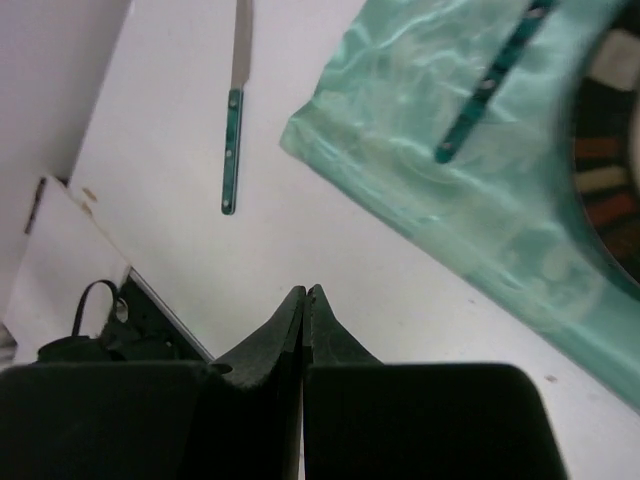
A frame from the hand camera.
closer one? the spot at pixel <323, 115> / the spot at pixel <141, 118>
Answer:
The spot at pixel <323, 115>.
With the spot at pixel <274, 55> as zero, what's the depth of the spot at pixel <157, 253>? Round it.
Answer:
About 9cm.
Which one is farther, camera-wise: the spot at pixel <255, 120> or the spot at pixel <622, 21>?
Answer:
The spot at pixel <255, 120>.
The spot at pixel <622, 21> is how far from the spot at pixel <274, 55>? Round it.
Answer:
About 25cm.
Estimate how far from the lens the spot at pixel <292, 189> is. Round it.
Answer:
About 34cm.
